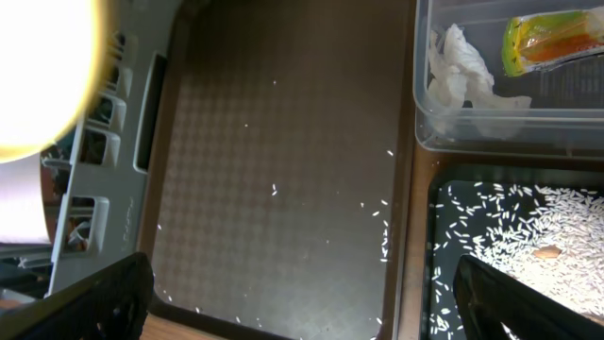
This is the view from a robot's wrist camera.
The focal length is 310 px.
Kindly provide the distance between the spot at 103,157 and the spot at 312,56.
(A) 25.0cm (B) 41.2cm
A
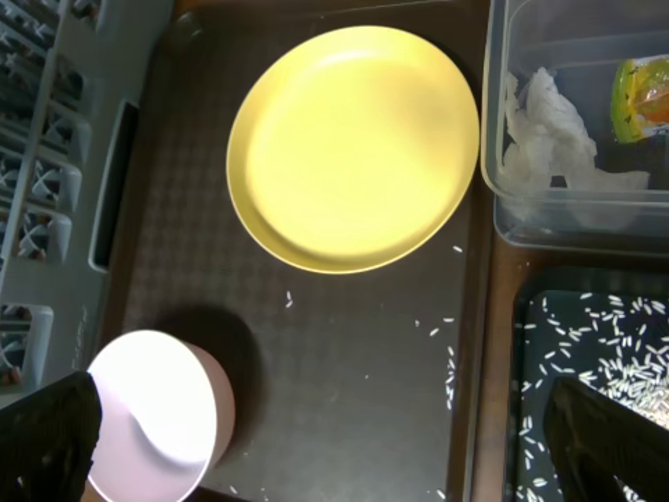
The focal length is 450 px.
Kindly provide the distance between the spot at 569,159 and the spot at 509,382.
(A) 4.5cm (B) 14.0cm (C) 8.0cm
B
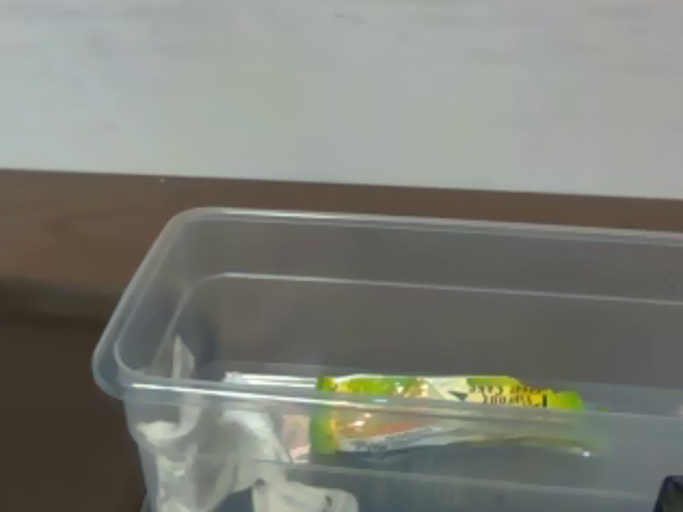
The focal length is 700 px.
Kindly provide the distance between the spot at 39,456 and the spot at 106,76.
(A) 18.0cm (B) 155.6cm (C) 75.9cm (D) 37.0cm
D
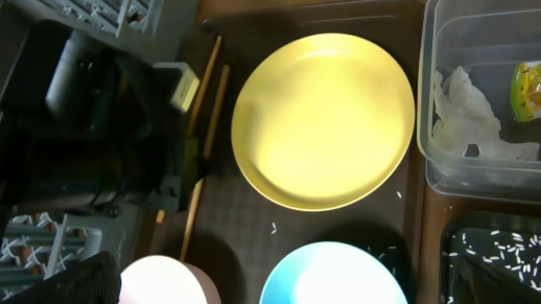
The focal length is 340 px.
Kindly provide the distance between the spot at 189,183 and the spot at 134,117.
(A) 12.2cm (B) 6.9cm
B
